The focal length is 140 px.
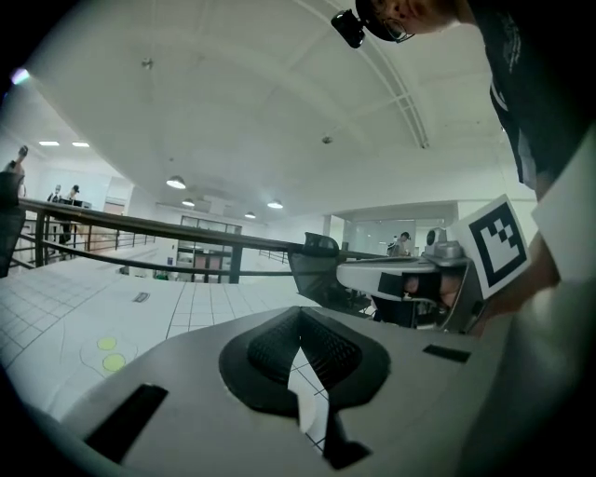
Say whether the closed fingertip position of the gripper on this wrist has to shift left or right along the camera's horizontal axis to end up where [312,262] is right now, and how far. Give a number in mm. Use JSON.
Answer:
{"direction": "right", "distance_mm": 87}

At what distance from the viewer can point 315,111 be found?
2097 millimetres

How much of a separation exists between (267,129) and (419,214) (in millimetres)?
4835

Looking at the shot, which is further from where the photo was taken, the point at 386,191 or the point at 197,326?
the point at 386,191

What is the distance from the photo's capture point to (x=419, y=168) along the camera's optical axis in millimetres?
2251

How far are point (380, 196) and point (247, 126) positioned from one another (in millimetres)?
3321

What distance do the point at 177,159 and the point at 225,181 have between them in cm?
175.4

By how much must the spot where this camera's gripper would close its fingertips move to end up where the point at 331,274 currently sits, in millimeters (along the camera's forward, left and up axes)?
(925, -235, -227)

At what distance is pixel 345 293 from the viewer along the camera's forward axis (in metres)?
1.000

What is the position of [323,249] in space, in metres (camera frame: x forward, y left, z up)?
(1.051, -0.185, -0.088)

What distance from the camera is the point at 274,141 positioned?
2.919m

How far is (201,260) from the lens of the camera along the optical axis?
211.02 inches

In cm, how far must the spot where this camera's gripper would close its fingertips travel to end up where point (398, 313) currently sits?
11.6

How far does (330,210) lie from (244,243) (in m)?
3.355

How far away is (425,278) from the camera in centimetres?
9.7

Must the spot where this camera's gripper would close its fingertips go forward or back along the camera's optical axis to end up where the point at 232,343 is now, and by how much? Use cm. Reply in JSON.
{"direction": "back", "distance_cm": 5.1}

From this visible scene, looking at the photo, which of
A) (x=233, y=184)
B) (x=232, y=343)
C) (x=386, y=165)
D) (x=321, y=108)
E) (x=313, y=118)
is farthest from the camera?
(x=233, y=184)

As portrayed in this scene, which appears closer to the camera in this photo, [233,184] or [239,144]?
[239,144]

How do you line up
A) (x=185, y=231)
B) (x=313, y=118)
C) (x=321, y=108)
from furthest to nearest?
(x=313, y=118) → (x=321, y=108) → (x=185, y=231)

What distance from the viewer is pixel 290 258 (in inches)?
34.90

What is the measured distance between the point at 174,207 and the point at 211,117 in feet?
13.532

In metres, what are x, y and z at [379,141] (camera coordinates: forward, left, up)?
(2.539, -1.801, 2.168)

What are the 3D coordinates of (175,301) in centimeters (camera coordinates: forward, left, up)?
(35.8, 41.5, -21.5)

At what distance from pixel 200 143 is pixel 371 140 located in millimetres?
4045

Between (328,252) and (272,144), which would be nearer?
(328,252)

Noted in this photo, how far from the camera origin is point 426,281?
96 millimetres

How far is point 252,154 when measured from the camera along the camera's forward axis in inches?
130.64
